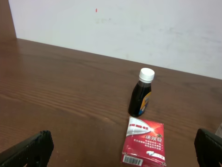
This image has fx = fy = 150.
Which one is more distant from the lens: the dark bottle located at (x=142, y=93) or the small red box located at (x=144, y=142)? the dark bottle
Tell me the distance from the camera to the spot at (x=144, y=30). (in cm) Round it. ~53 cm
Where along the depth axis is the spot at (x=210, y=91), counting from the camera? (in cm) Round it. ~48 cm
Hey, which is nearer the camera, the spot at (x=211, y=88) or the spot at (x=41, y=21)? the spot at (x=211, y=88)
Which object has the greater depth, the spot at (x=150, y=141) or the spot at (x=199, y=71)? the spot at (x=199, y=71)
